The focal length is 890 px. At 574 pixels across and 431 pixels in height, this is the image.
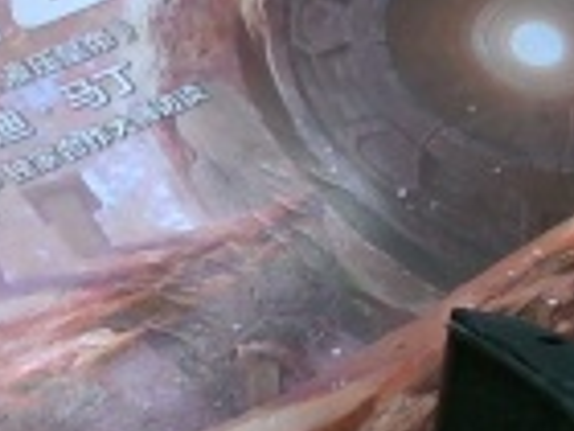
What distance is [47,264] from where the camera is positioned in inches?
4.69

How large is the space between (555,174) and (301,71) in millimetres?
43

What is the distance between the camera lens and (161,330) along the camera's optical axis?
4.60 inches

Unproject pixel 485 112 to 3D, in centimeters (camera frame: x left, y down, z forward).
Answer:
(-3.1, -1.6, 15.9)

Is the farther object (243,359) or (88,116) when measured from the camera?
(88,116)

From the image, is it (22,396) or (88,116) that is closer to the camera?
(22,396)

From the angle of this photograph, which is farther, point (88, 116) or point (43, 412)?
point (88, 116)

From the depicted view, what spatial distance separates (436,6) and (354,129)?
3.1 centimetres

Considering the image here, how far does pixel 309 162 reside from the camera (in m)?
0.145

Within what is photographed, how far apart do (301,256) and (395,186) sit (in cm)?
2.2

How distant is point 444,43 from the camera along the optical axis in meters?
0.165

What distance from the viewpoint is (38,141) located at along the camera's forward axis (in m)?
0.134

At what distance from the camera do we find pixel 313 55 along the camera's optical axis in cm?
15.9

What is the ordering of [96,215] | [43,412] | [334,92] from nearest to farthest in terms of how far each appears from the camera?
[43,412] < [96,215] < [334,92]

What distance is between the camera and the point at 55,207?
0.126m

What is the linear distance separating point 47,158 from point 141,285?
27 mm

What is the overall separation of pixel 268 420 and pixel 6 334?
35 millimetres

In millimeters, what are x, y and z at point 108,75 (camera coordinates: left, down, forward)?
(29, -23, 147)

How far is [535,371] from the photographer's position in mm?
85

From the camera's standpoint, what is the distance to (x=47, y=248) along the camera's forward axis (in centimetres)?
12.1

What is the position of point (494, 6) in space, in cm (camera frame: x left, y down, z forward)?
(-3.3, -3.5, 17.0)

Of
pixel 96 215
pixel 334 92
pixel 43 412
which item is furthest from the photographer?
pixel 334 92

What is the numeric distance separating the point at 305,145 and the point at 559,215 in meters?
0.039
